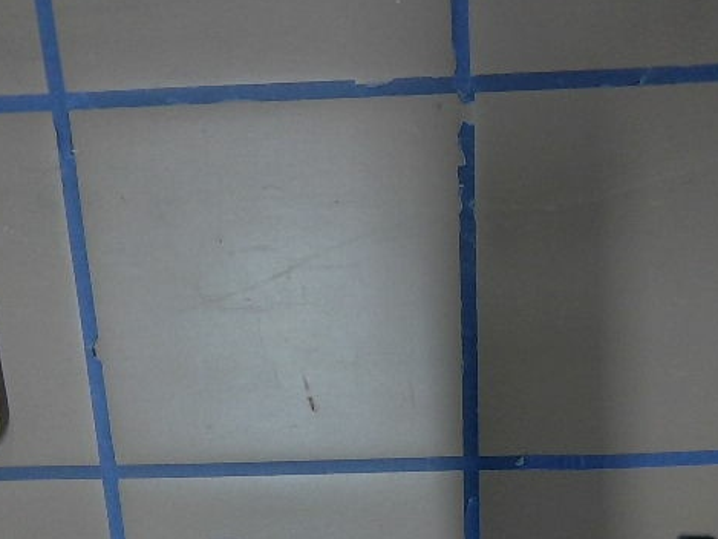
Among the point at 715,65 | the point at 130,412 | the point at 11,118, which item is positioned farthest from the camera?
the point at 130,412

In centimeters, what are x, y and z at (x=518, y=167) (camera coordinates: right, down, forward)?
(9.5, -6.1, 42.2)

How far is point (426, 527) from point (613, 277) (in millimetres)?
207

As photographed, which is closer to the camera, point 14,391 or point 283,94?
point 283,94

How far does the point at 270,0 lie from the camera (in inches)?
16.36

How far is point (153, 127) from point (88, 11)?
0.073 meters

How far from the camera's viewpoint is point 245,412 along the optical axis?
46.6 cm

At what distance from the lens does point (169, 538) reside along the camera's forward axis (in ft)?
1.600

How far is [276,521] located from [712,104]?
0.381 metres

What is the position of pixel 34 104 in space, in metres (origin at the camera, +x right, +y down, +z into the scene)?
(-0.192, -0.097, 0.438)

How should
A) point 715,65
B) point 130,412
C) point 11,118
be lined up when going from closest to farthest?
1. point 715,65
2. point 11,118
3. point 130,412

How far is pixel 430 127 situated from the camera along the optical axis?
422 mm

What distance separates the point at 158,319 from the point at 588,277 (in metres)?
0.271

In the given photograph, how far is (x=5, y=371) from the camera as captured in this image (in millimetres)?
473

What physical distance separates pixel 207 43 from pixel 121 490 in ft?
0.971

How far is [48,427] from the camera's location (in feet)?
1.569

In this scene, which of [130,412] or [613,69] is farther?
[130,412]

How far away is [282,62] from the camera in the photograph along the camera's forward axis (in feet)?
1.383

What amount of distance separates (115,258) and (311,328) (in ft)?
0.423

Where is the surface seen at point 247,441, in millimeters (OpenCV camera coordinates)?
(-74, 114, 470)

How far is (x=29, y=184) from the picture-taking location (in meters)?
0.447

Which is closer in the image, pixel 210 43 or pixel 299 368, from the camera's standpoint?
pixel 210 43

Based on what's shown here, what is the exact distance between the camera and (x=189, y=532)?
0.486 m
